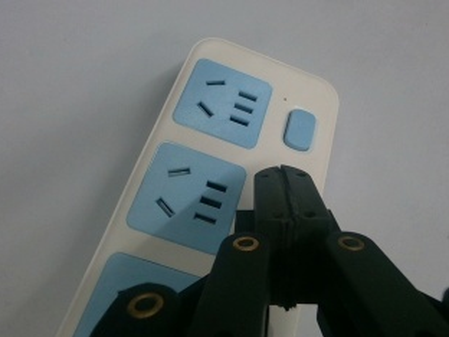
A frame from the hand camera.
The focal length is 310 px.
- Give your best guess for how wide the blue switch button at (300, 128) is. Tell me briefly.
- The blue switch button at (300, 128) measures 11 mm across.
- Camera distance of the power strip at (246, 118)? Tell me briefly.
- The camera is separated from the power strip at (246, 118) by 127 mm.
